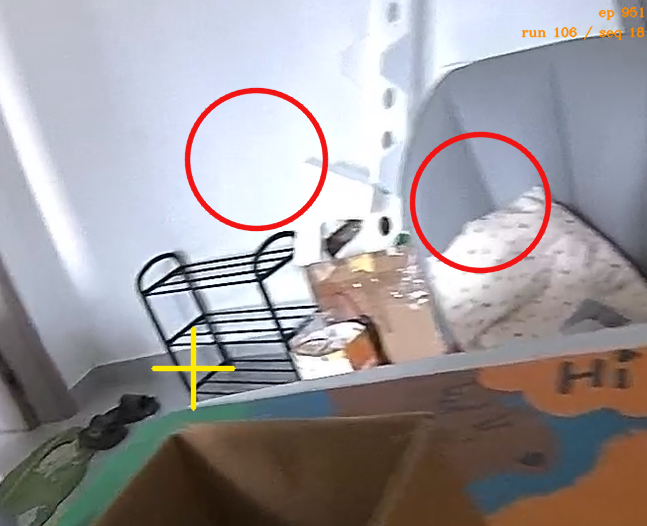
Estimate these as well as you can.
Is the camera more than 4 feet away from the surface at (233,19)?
yes
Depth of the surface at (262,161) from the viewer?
about 7.6 feet
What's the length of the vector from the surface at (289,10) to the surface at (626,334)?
about 5.9 feet
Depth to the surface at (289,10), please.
about 6.8 feet
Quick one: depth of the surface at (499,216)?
about 3.2 feet
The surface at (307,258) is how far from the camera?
about 6.6 feet
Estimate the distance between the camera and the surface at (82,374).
about 10.1 feet
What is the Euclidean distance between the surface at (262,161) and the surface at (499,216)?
about 4.6 feet
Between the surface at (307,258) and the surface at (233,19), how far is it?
about 2.6 feet
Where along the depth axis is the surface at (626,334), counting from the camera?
about 1.6 feet
